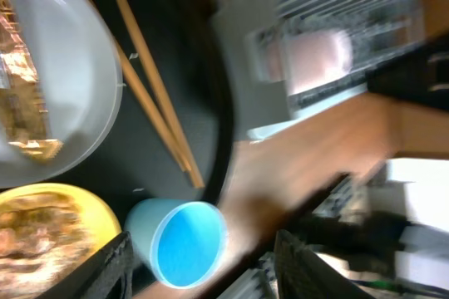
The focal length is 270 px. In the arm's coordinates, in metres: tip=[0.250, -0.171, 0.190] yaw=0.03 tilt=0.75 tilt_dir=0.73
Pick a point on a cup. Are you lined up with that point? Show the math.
Cup: at (175, 227)
Where the gripper would land, going straight down: (82, 183)
Offset right in the image ~ 0.093 m
Offset up in the image ~ -0.053 m
Image right, in the arm's axes = (cos(yaw), sin(yaw)) = (cos(0.03), sin(0.03)) = (1.000, 0.030)
Image up, in the arm's axes = (-sin(yaw), cos(yaw)) = (-0.030, 1.000)
Move = offset right * image right + offset up * image up = 0.093 * (1.000, 0.030) + (-0.053) * (-0.030, 1.000) = (0.095, -0.050) m
New position = tip + move = (0.250, -0.171) + (0.095, -0.050) = (0.345, -0.221) m
Length of the move = sqrt(0.095**2 + (-0.050)**2) = 0.107 m
Lined up (within 0.02 m)? 0.107 >= 0.02, so no
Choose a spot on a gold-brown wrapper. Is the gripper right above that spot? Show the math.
Gold-brown wrapper: at (4, 69)
Where the gripper would land, going straight down: (82, 183)
Offset right in the image ~ -0.062 m
Offset up in the image ~ 0.096 m
Image right, in the arm's axes = (cos(yaw), sin(yaw)) = (cos(0.03), sin(0.03)) = (1.000, 0.030)
Image up, in the arm's axes = (-sin(yaw), cos(yaw)) = (-0.030, 1.000)
Move = offset right * image right + offset up * image up = -0.062 * (1.000, 0.030) + 0.096 * (-0.030, 1.000) = (-0.065, 0.094) m
New position = tip + move = (0.250, -0.171) + (-0.065, 0.094) = (0.185, -0.077) m
Length of the move = sqrt((-0.065)**2 + 0.094**2) = 0.114 m
Lined up (within 0.02 m)? 0.114 >= 0.02, so no
